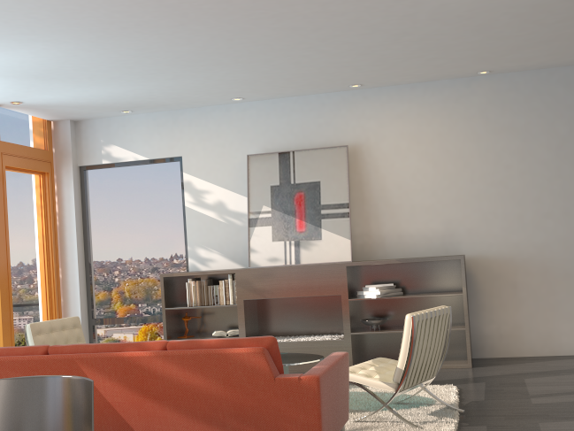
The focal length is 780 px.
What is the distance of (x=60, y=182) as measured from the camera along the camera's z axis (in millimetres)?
9864

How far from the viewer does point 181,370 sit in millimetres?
4418

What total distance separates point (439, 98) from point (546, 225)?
1842 mm

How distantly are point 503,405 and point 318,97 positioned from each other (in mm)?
4432

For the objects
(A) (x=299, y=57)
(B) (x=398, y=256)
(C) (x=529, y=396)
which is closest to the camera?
(C) (x=529, y=396)

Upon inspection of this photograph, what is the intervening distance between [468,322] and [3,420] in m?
6.25

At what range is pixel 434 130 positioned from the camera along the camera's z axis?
8.91 meters

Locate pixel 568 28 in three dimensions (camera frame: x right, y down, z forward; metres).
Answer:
(2.52, -1.67, 7.03)

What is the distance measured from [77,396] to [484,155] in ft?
23.1

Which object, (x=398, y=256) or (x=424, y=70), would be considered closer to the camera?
(x=424, y=70)

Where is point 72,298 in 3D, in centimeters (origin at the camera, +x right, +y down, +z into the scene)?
(-268, 104, 978)

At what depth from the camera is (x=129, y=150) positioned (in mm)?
9796

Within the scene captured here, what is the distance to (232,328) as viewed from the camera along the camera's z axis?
9248 mm

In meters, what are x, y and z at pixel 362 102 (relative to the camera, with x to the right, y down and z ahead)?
(0.87, -1.31, 9.11)

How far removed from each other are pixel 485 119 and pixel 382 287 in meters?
2.23

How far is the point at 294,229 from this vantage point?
8951 mm

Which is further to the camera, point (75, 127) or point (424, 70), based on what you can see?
point (75, 127)

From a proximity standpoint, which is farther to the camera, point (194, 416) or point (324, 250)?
point (324, 250)

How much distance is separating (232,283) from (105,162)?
8.03 feet

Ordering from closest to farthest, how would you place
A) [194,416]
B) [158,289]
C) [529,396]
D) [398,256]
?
1. [194,416]
2. [529,396]
3. [398,256]
4. [158,289]

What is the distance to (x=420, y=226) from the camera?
8910 millimetres

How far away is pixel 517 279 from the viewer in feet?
28.4

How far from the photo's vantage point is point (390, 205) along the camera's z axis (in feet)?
29.5
